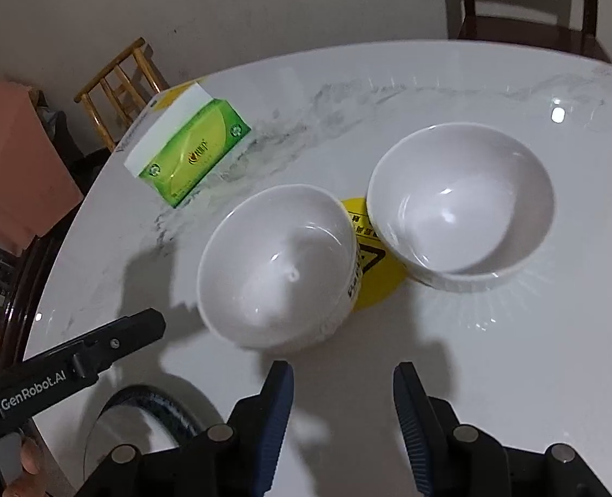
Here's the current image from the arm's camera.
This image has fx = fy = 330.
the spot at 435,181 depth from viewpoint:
223 mm
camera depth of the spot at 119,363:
313 mm
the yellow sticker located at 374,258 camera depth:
243 mm
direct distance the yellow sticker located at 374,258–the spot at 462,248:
66 mm
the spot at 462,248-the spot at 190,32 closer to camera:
The spot at 462,248
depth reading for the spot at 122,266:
388 mm
